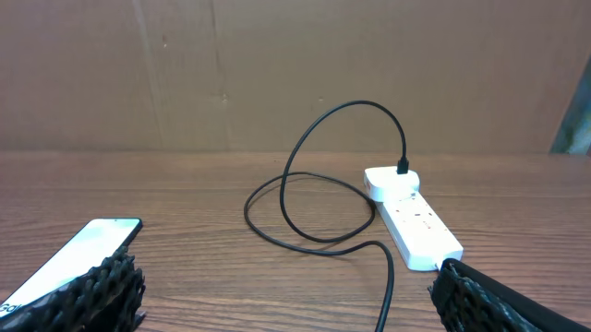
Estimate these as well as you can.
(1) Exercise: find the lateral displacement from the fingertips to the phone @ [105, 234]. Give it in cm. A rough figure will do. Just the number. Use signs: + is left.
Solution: 24
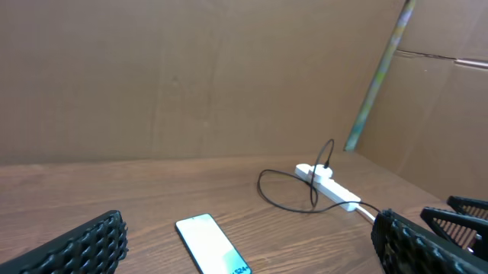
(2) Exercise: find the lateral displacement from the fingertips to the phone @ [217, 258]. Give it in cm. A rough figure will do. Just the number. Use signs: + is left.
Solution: 4
